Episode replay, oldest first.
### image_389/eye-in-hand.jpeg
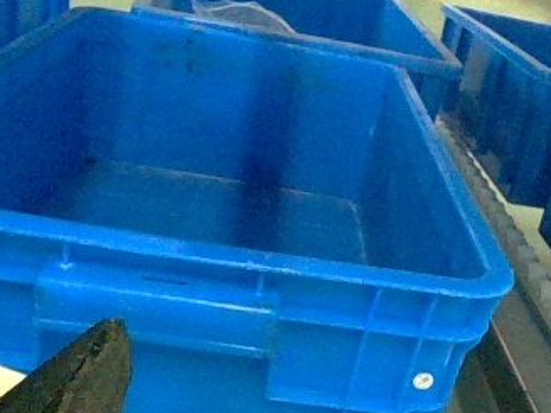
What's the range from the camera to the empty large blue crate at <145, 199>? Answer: The depth is 67.6 centimeters.
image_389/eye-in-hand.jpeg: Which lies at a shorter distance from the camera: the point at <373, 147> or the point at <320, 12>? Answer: The point at <373, 147> sits closer.
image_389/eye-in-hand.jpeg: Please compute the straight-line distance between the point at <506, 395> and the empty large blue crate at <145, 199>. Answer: About 37.9 centimeters apart.
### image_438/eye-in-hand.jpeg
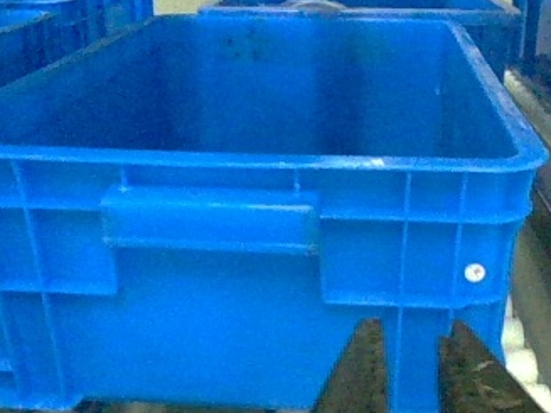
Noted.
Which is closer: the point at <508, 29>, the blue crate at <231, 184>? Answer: The blue crate at <231, 184>, I think.
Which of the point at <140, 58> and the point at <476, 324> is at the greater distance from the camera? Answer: The point at <140, 58>.
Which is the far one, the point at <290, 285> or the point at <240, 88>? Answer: The point at <240, 88> sits farther back.
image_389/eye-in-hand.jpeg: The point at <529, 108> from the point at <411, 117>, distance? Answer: It comes to 30.6 centimeters.
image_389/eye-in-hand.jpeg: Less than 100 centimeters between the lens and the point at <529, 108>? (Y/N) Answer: Y
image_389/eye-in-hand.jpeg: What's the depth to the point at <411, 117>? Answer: 54.7 centimeters, roughly.
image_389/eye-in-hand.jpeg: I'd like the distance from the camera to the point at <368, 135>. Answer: The depth is 70.0 centimeters.
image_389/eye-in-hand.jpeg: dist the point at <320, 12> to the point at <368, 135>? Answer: About 44.2 centimeters, straight-line.
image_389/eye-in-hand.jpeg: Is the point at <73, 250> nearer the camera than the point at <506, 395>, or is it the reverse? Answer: The point at <73, 250> sits closer.
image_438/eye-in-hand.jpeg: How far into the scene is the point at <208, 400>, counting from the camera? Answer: Roughly 39.2 centimeters.
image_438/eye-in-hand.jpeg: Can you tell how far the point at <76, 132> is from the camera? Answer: 53.0 centimeters from the camera.
